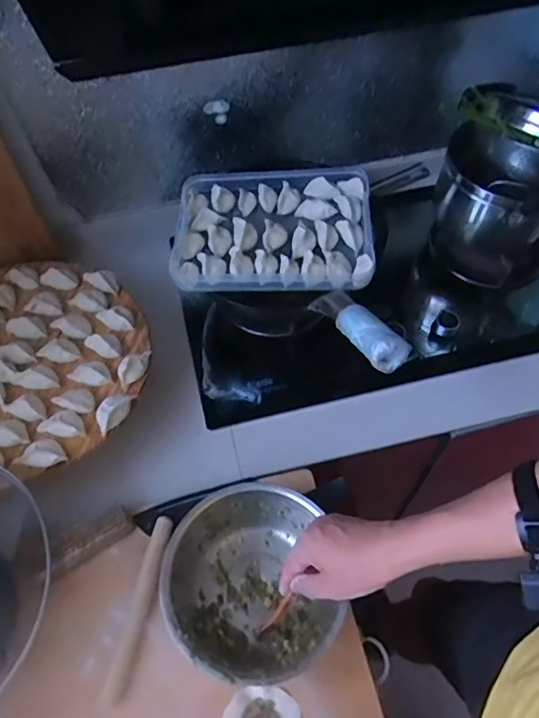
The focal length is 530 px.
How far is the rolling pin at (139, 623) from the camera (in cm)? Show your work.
Edge pixels: (167, 517), (109, 707)
True span ≈ 25.2 cm
Apparent span = √((167 − 109)² + (707 − 517)²) = 199 px
Distance = focal length × true span / apparent span = 530 × 25.2 / 199 = 67.1 cm
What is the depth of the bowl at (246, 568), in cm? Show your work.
Edge pixels: (254, 482), (254, 685)
True span ≈ 24.8 cm
Apparent span = 685 − 482 = 203 px
Distance = focal length × true span / apparent span = 530 × 24.8 / 203 = 64.7 cm
